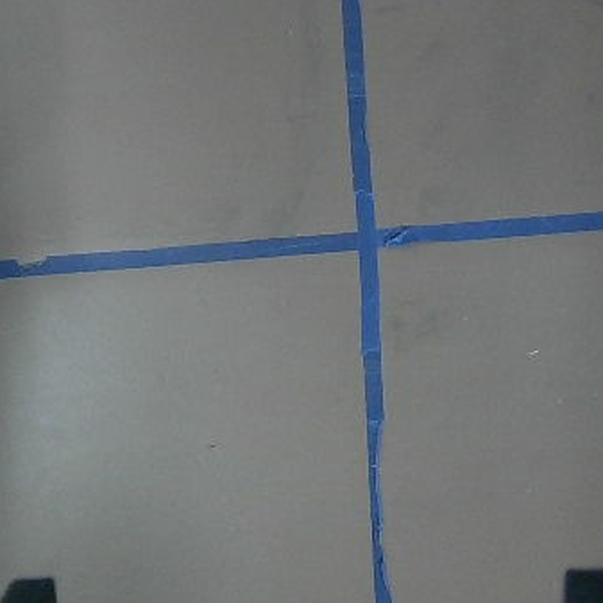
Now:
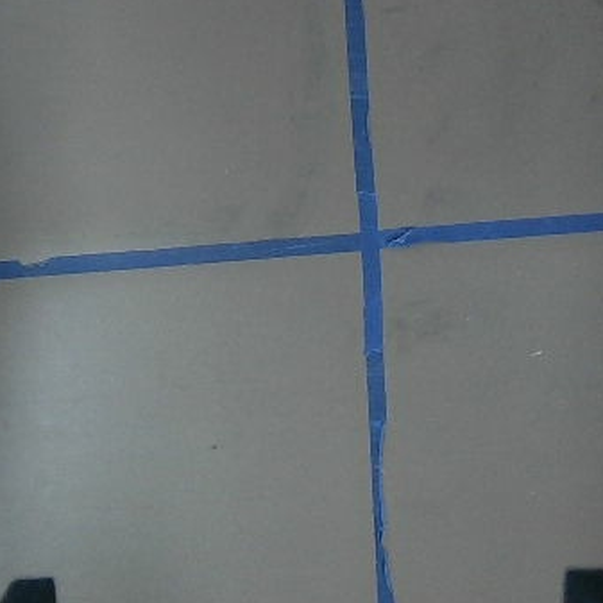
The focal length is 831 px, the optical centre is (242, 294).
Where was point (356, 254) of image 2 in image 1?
[354, 253]
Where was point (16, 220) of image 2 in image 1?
[14, 220]
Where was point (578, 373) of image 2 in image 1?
[575, 372]
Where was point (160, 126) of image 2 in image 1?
[157, 125]
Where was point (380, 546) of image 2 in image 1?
[377, 545]
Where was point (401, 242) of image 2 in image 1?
[398, 241]
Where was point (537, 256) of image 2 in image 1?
[534, 255]
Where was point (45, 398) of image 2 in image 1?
[43, 397]
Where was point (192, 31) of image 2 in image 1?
[189, 31]
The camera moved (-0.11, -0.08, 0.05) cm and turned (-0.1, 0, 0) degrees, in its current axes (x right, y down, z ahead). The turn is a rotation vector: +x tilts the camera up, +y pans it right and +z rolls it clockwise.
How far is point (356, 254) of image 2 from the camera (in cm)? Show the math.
Same point in image 1: (354, 253)
Lens distortion: small
With the camera's turn undone = (354, 253) rotated by (0.1, 0, 0) degrees = (354, 252)
Disparity in x = 354 - 356 = -2 px, too small to triangulate
Depth: about 45.2 cm
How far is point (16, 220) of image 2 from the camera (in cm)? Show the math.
Same point in image 1: (14, 220)
Lens distortion: small
With the camera's turn undone = (14, 220) rotated by (0.1, 0, 0) degrees = (14, 219)
Disparity in x = 14 - 16 = -2 px, too small to triangulate
Depth: about 44.9 cm
